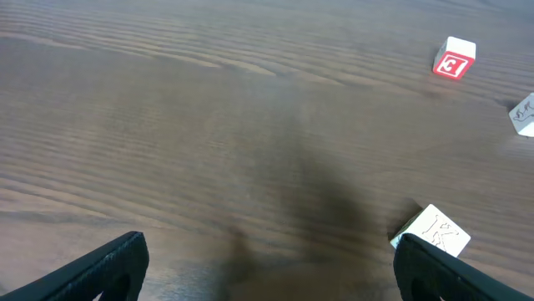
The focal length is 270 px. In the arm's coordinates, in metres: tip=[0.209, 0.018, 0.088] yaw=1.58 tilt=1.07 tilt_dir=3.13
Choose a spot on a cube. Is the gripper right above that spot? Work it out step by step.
Cube: pixel (521, 114)
Where the gripper would land: (259, 290)
Error right in the picture: about 0.250 m
Error up in the picture: about 0.155 m
Picture right, in the arm's axes = (cos(yaw), sin(yaw)) = (cos(1.58), sin(1.58)) = (-0.009, 1.000)
Picture up, in the arm's axes = (-sin(yaw), cos(yaw)) = (-1.000, -0.009)
Move = error right * picture right + error up * picture up = 0.250 * (-0.009, 1.000) + 0.155 * (-1.000, -0.009) = (-0.157, 0.249) m
Target = tip + move = (0.209, 0.018) + (-0.157, 0.249) = (0.052, 0.267) m
Length of the move = sqrt((-0.157)^2 + 0.249^2) = 0.294 m
Lined up (within 0.02 m)? 0.294 >= 0.02, so no
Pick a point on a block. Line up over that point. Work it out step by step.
Block: pixel (456, 53)
Where the gripper would land: (259, 290)
Error right in the picture: about 0.202 m
Error up in the picture: about 0.222 m
Picture right, in the arm's axes = (cos(yaw), sin(yaw)) = (cos(1.58), sin(1.58)) = (-0.009, 1.000)
Picture up, in the arm's axes = (-sin(yaw), cos(yaw)) = (-1.000, -0.009)
Move = error right * picture right + error up * picture up = 0.202 * (-0.009, 1.000) + 0.222 * (-1.000, -0.009) = (-0.224, 0.200) m
Target = tip + move = (0.209, 0.018) + (-0.224, 0.200) = (-0.015, 0.218) m
Length of the move = sqrt((-0.224)^2 + 0.200^2) = 0.300 m
Lined up already (within 0.02 m)? 0.300 >= 0.02, so no
